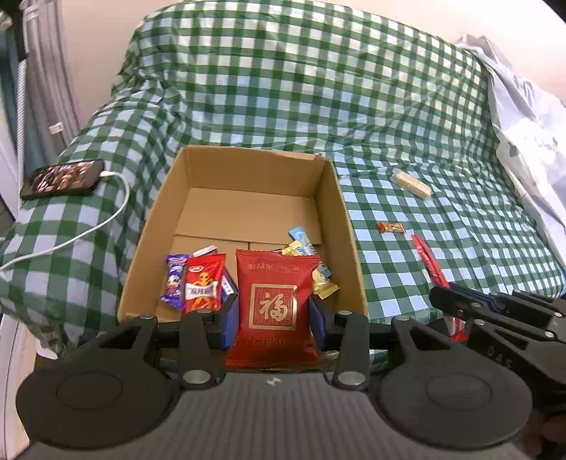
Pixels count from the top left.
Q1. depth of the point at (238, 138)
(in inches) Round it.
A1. 28 in

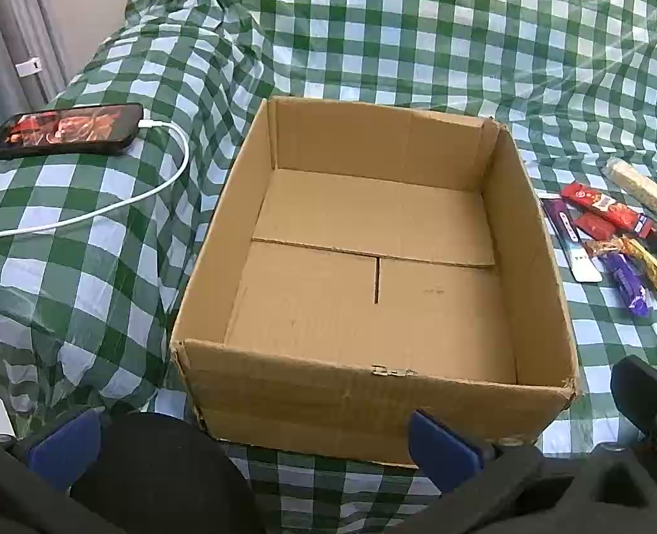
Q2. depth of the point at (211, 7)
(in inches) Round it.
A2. 27 in

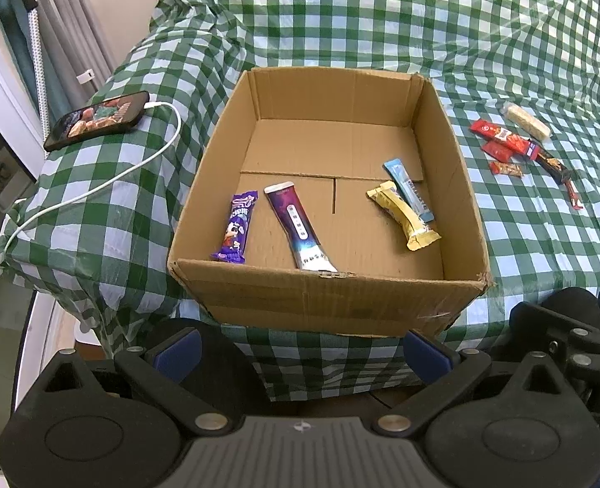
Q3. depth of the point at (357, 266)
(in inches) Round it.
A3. 14 in

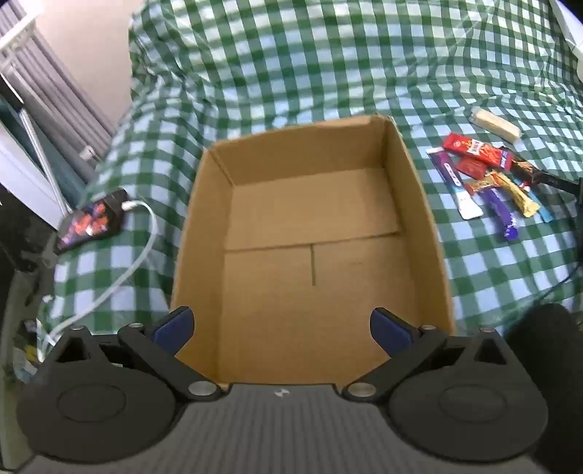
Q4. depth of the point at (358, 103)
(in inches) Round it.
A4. 21 in

